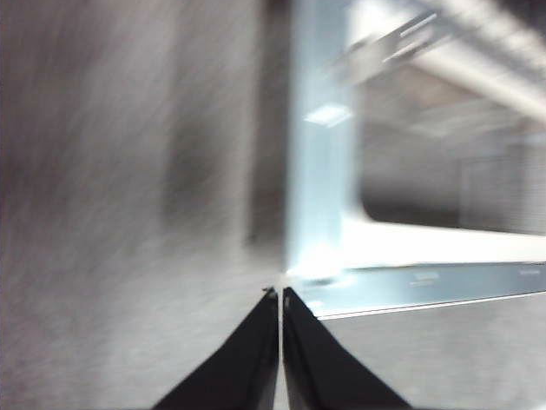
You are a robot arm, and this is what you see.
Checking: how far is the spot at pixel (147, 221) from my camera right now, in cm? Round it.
It's roughly 17 cm from the lens.

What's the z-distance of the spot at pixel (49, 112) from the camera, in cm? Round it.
I'd say 15 cm.

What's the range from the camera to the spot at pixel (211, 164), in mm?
That's 184 mm.

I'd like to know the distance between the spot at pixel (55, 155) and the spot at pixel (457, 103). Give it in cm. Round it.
About 27 cm.

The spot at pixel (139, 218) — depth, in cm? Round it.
The depth is 17 cm.

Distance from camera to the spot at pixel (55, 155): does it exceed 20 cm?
Nope.

